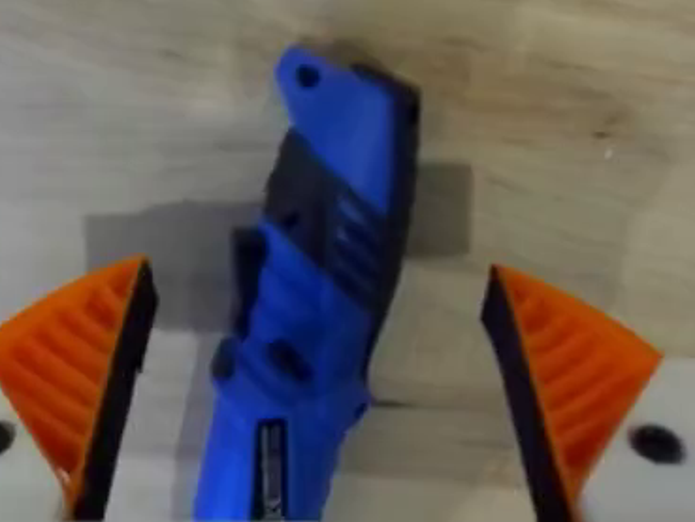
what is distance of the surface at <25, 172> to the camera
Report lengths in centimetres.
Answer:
Looking through the camera, the surface at <25, 172> is about 22.3 cm away.
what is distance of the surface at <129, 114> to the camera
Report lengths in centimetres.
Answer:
Looking through the camera, the surface at <129, 114> is about 22.2 cm away.
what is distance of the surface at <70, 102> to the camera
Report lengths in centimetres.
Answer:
Looking through the camera, the surface at <70, 102> is about 21.8 cm away.
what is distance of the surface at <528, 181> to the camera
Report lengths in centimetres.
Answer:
Looking through the camera, the surface at <528, 181> is about 25.1 cm away.
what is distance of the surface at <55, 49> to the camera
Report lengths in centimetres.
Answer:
Looking through the camera, the surface at <55, 49> is about 21.3 cm away.
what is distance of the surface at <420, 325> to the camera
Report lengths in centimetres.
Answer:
Looking through the camera, the surface at <420, 325> is about 26.2 cm away.
